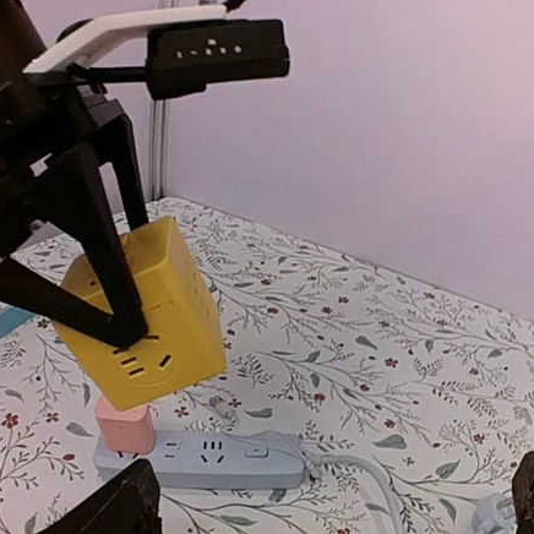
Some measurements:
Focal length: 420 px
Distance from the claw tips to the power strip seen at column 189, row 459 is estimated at 25.2 centimetres.
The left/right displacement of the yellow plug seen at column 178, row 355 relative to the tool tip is 6.3 centimetres to the left.
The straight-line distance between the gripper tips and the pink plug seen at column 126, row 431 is 25.0 centimetres.
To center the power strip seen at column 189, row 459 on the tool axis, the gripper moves 11.3 centimetres to the left and 17.3 centimetres down.
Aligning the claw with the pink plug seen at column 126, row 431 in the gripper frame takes 15.6 centimetres to the left and 13.9 centimetres down.
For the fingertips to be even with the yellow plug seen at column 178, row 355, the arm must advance 7.0 centimetres.
